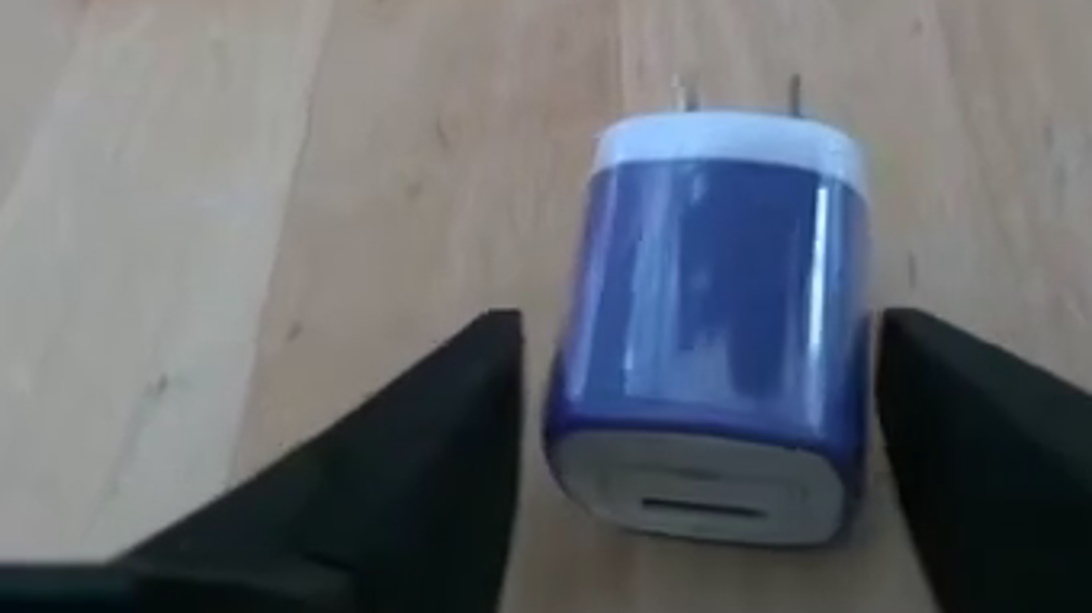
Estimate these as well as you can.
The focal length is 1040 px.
Planning a pinch grasp: is the blue-purple charger plug narrower than the 1 centimeter finger gap? Yes or no?
Answer:
no
Give me the depth of the blue-purple charger plug. Give it in centimeters.
Answer:
9.0
